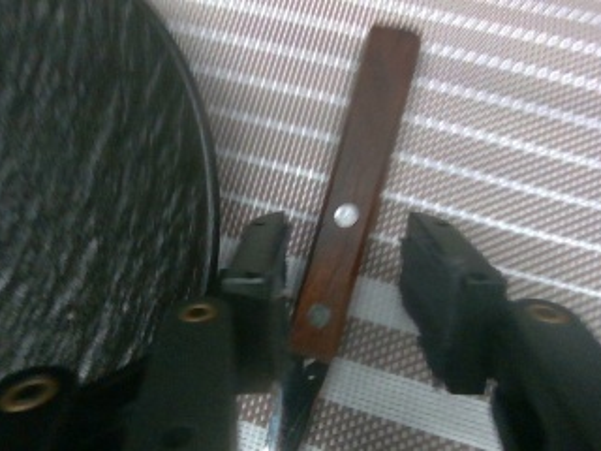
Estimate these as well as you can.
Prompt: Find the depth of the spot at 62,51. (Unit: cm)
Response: That's 11.6 cm.

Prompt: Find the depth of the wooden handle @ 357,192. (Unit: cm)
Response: That's 11.0 cm.

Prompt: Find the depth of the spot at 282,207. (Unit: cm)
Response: That's 11.9 cm.

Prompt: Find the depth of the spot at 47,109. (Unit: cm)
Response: That's 11.6 cm.

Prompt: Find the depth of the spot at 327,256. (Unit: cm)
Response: That's 10.7 cm.

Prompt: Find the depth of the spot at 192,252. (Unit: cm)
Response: That's 9.6 cm.

